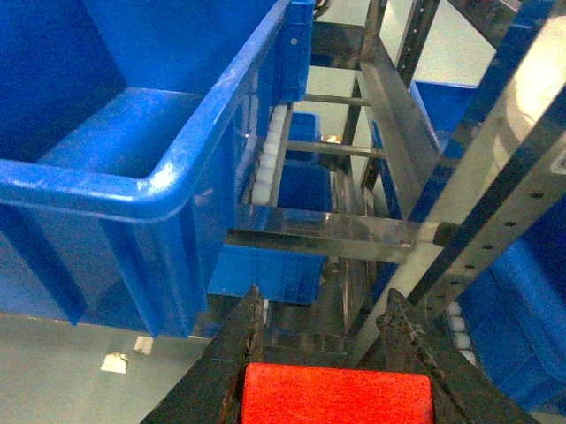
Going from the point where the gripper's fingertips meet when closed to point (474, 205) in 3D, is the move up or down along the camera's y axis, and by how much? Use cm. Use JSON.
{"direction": "up", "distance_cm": 3.7}

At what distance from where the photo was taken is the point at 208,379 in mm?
65

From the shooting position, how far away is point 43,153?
0.472 metres

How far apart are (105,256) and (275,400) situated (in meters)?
0.190

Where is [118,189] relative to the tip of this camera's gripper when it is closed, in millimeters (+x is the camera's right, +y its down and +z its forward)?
(-90, -37, 64)

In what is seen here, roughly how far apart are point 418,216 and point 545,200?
0.128 m

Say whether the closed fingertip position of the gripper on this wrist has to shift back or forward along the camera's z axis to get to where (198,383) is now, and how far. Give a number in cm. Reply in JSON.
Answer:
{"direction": "back", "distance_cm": 3.7}

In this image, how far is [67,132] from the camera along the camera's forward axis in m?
0.515

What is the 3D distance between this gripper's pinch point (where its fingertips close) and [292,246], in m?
0.317

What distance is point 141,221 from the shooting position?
0.168 metres

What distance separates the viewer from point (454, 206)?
14.43 inches

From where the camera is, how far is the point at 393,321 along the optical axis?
0.091 meters

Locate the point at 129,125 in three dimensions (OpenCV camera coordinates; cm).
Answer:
(-24.7, -14.5, 54.0)

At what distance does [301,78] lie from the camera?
2.010 feet

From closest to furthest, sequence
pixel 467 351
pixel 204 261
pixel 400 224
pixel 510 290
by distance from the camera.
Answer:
pixel 204 261 < pixel 400 224 < pixel 510 290 < pixel 467 351

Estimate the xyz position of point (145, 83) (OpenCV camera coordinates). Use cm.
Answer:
(-25.9, -24.3, 62.6)

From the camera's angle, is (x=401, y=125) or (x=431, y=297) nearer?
(x=431, y=297)

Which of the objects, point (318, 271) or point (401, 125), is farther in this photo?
point (318, 271)

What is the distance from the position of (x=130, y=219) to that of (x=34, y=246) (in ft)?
0.300

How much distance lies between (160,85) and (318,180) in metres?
0.469

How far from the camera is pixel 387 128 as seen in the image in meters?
0.649

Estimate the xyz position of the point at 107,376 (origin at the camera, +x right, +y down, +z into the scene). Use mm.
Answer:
(-476, 408, 913)

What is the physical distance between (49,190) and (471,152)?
0.328 meters

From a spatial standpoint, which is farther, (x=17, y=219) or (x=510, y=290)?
(x=510, y=290)

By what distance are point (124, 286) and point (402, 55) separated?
937 mm

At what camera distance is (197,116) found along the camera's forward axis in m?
0.219

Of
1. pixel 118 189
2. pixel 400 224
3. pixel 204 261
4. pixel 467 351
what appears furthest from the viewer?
pixel 467 351
